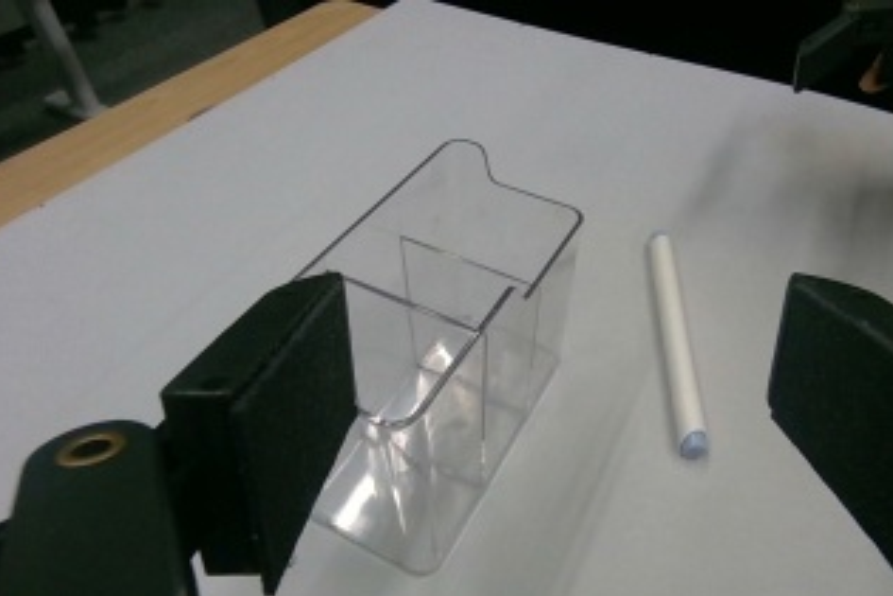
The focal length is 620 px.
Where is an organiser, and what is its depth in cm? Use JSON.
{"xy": [455, 259], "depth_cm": 25.0}
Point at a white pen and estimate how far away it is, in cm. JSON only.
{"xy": [667, 288], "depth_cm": 33.0}
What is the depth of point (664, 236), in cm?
35.8
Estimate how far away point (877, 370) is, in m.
0.08
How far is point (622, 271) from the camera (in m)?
0.35
